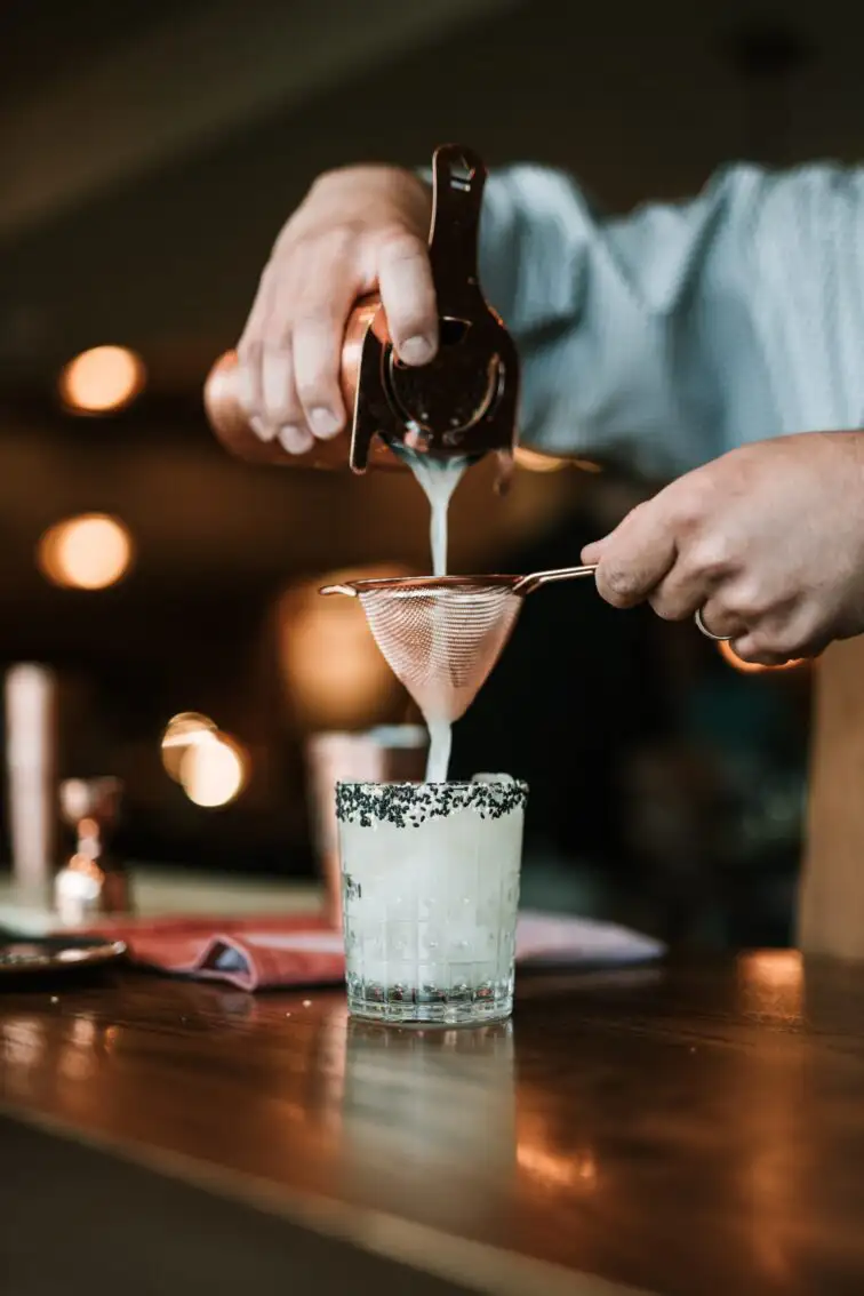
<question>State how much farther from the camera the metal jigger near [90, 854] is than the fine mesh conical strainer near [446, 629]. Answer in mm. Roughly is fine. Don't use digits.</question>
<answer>Four hundred seventy-three millimetres.</answer>
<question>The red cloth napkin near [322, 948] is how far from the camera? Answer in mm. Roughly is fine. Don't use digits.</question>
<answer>One thousand one hundred eighty-five millimetres.</answer>
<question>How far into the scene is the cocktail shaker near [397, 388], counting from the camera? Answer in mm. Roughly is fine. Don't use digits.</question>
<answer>One thousand one hundred thirty-six millimetres.</answer>
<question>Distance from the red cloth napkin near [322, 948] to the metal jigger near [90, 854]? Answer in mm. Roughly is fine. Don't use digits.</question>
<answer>Four hundred five millimetres.</answer>
